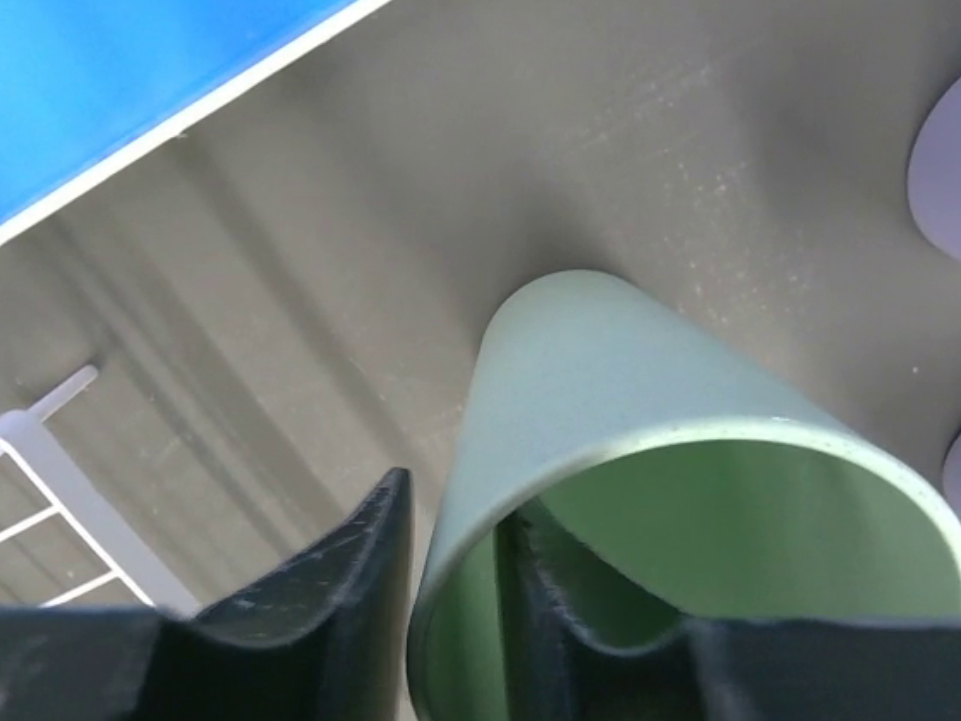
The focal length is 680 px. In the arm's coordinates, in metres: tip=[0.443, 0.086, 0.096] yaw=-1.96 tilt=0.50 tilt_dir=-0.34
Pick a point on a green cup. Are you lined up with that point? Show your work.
Green cup: at (613, 419)
Going straight down, the gripper lands at: (453, 481)
Error right in the image ≈ 0.024 m
Error up in the image ≈ 0.034 m
Image right, in the arm's axes = (cos(yaw), sin(yaw)) = (cos(-1.96), sin(-1.96)) = (-0.379, -0.925)
Image up, in the arm's axes = (-sin(yaw), cos(yaw)) = (0.925, -0.379)
Move = error right × image right + error up × image up = 0.024 × (-0.379, -0.925) + 0.034 × (0.925, -0.379) = (0.022, -0.035) m
New position = tip + move = (0.443, 0.086) + (0.022, -0.035) = (0.465, 0.051) m
Distance to move = √(0.022² + (-0.035)²) = 0.041 m
Lined up (within 0.02 m)? 0.041 ≥ 0.02, so no
